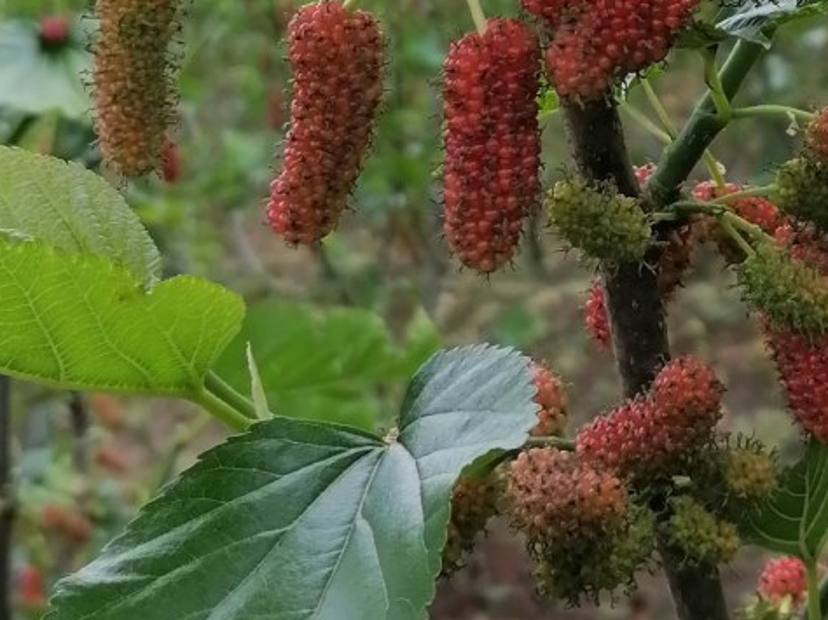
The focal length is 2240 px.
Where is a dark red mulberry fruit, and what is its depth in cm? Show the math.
Location: (491, 140)
Endpoints: (484, 271), (498, 18)
Size in the image = √((498 - 484)² + (271 - 18)²) = 253 px
Actual size ≈ 3.1 cm
Depth = focal length × actual size / size in the image = 2240 × 3.1 / 253 = 27.4 cm
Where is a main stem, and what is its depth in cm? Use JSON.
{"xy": [591, 123], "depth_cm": 29.6}
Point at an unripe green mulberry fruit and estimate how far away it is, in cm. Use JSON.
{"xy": [137, 62], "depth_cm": 29.4}
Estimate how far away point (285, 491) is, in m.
0.269
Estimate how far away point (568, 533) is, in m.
0.277
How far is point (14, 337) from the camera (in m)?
0.265
